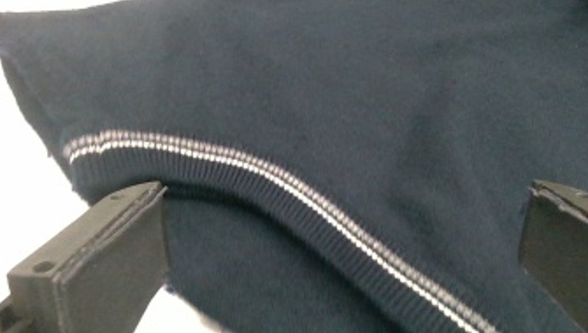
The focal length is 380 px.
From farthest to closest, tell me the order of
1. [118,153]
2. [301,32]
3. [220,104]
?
1. [301,32]
2. [220,104]
3. [118,153]

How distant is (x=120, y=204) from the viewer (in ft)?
0.28

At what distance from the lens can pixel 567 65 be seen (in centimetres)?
26.9

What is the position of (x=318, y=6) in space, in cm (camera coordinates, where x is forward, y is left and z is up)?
(27.0, -1.7, 11.3)

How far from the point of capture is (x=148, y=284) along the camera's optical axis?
0.09 metres

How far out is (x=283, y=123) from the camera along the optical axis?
0.18 meters

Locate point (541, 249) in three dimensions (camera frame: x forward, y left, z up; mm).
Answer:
(86, -58, -19)

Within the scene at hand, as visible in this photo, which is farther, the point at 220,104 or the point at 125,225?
the point at 220,104

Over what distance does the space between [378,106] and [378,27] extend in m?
0.08

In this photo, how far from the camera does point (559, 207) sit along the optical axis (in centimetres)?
8.0

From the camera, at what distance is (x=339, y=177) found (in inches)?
6.62

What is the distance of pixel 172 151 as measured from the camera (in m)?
0.15

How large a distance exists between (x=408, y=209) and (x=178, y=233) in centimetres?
9.6

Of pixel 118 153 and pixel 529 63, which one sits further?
pixel 529 63

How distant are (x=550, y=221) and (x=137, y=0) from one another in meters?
0.22

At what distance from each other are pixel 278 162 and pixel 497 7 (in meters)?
0.27

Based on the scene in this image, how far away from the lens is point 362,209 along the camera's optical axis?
0.16 meters

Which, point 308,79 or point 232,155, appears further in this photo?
point 308,79

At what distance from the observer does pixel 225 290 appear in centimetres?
13.0

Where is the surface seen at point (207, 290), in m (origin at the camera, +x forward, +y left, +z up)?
(0.126, 0.029, -0.041)

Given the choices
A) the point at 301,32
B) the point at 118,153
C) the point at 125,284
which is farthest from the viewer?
the point at 301,32

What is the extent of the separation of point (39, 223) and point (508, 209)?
196mm
